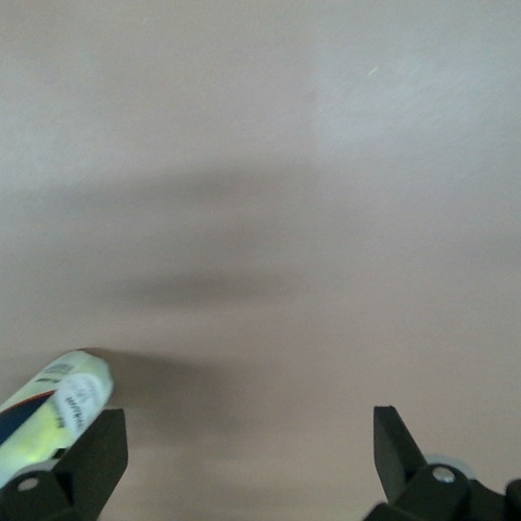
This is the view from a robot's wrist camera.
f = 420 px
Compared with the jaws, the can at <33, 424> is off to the left.
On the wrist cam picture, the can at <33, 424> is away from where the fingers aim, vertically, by 10 cm down.
